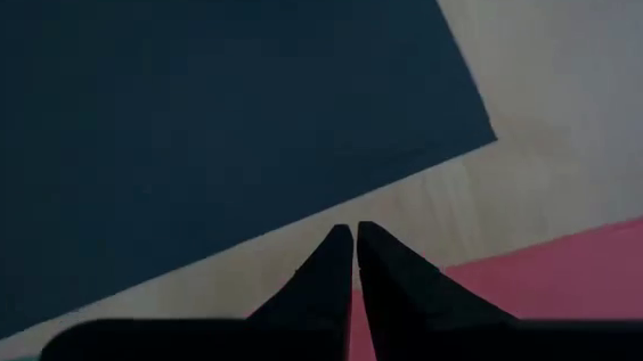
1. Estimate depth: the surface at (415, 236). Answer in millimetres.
around 147 mm
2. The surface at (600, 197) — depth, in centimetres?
around 14.8 cm
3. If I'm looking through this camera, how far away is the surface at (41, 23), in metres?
around 0.159 m
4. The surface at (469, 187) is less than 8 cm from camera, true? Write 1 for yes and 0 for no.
0
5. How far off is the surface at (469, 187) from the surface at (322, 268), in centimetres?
around 9.7 cm
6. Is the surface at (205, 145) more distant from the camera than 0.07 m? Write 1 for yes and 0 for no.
1
